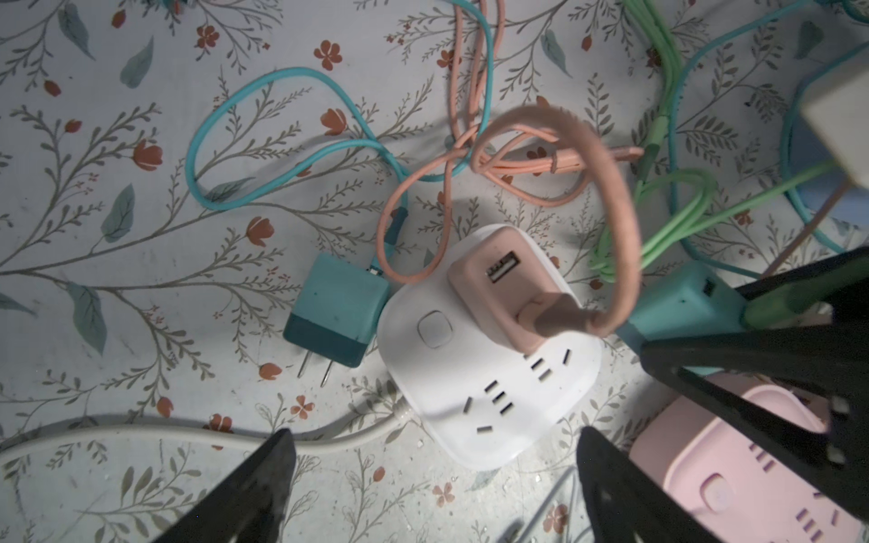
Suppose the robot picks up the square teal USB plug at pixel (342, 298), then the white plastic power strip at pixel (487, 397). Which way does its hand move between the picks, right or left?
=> Right.
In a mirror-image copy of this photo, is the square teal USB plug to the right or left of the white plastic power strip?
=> Right.
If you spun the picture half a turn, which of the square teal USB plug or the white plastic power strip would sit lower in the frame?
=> The square teal USB plug.
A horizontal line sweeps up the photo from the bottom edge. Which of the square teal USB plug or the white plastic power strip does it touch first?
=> The white plastic power strip.
